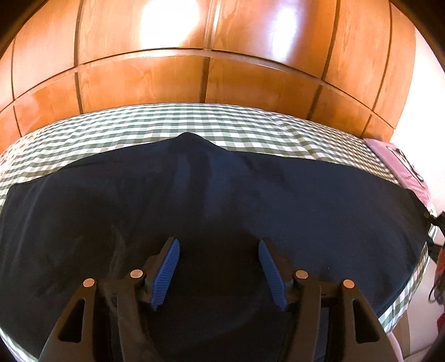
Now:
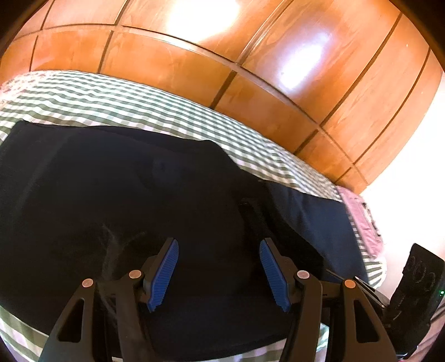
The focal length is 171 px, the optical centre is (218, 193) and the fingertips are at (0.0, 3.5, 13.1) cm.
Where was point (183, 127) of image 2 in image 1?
[166, 130]
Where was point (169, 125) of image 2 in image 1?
[150, 134]
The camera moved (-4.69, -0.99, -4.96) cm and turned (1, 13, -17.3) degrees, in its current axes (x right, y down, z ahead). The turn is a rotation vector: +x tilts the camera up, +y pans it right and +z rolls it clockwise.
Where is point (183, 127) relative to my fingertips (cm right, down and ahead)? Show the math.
In image 1: (166, 130)
Lens distortion: small
Corrected for the turn = (166, 130) rotated by (-1, -13, 17.3) degrees = (144, 108)
Shift in x = 144 - 183 = -39 px
Pixels from centre = 144 - 218 = -74 px
Depth = (focal length * move right - pixels from centre * move ahead) / shift = (171 * (-4.69) - (-74) * (-4.96)) / (-39) = (-801.99 - 367.04) / (-39) = -1169.03 / (-39) = 30.0 cm
Right of the camera ≈ -6.5 cm
Down from the camera ≈ -12.4 cm
From the fingertips = (right, down, depth) - fingertips = (-6.5, -12.4, 30.0) - (0.0, 3.5, 13.1) = (-6.5, -15.9, 16.9) cm
Between the fingers? no
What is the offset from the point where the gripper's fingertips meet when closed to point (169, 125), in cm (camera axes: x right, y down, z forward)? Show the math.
In image 1: (150, 134)
Lens distortion: large, but it has little effect on this depth
Corrected for the turn = (150, 134) rotated by (-1, -13, 17.3) degrees = (125, 105)
Shift in x = 125 - 169 = -44 px
Pixels from centre = 125 - 218 = -93 px
Depth = (focal length * move right - pixels from centre * move ahead) / shift = (171 * (-4.69) - (-93) * (-4.96)) / (-44) = (-801.99 - 461.28) / (-44) = -1263.27 / (-44) = 28.7 cm
Right of the camera ≈ -8.9 cm
Down from the camera ≈ -12.4 cm
From the fingertips = (right, down, depth) - fingertips = (-8.9, -12.4, 28.7) - (0.0, 3.5, 13.1) = (-8.9, -15.9, 15.6) cm
Between the fingers? no
